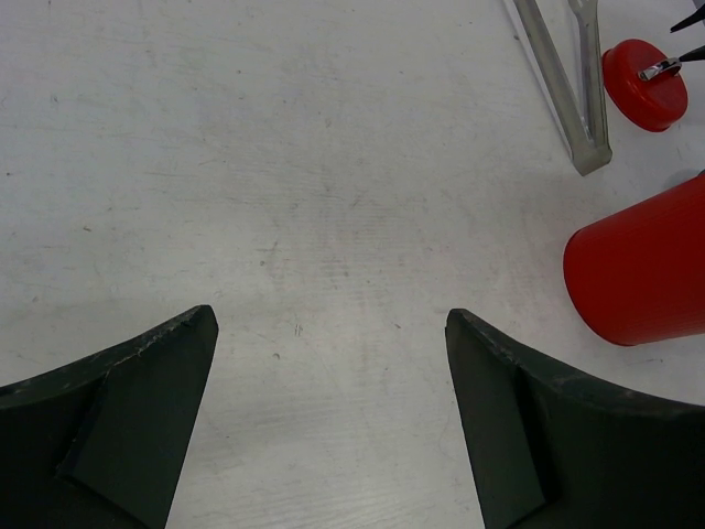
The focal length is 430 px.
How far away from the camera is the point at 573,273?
336 mm

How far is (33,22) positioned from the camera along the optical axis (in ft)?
0.831

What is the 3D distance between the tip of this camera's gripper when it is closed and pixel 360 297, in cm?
12.8

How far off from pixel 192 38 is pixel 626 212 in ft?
1.077

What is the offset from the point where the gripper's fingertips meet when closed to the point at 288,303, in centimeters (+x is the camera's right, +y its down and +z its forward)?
(-2.8, 0.4, 10.8)

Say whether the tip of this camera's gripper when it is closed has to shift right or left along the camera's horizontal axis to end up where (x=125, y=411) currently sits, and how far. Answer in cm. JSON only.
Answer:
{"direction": "left", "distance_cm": 4.1}

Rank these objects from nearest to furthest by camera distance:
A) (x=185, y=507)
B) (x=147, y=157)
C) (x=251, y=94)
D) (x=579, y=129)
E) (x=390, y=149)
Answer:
(x=185, y=507) < (x=147, y=157) < (x=251, y=94) < (x=390, y=149) < (x=579, y=129)

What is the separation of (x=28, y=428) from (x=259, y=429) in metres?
0.178

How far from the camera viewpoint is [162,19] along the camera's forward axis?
0.940 ft

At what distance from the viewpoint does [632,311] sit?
30.2 cm

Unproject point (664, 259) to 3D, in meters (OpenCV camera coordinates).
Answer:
(0.200, -0.006, 0.267)

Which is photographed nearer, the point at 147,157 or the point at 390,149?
the point at 147,157

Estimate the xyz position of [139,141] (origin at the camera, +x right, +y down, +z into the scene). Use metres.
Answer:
(-0.122, -0.075, 0.255)

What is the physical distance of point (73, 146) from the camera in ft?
0.788

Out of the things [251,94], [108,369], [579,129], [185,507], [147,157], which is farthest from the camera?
[579,129]

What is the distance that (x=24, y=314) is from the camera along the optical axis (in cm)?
20.7

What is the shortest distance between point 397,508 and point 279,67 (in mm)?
298

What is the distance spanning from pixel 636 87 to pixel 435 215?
12.01 inches

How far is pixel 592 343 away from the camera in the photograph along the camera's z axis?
338mm

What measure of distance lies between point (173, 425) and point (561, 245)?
1.114 ft

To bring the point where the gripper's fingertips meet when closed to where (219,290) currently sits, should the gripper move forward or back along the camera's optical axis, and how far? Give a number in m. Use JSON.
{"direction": "forward", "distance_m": 0.096}

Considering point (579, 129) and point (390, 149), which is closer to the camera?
point (390, 149)

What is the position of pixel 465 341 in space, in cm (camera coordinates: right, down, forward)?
(3.5, 2.1, 12.5)

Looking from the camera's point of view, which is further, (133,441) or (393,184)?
(393,184)

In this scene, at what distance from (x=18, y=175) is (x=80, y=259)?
56 millimetres

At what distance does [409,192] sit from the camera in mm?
317

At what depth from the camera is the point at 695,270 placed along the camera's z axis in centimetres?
25.5
